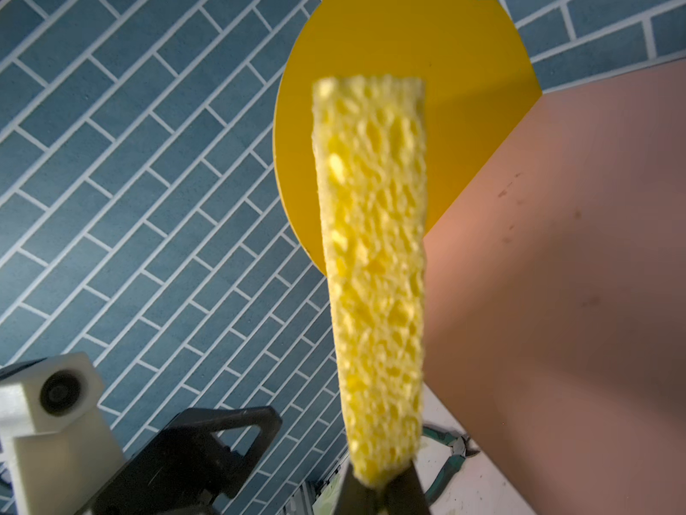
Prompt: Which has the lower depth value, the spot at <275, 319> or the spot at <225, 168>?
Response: the spot at <225, 168>

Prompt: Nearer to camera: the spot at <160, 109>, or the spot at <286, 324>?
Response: the spot at <160, 109>

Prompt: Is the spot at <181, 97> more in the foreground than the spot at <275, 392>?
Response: yes

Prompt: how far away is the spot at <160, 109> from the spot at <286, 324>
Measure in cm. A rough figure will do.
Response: roughly 39 cm

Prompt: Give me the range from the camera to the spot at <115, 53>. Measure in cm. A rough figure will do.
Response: roughly 44 cm

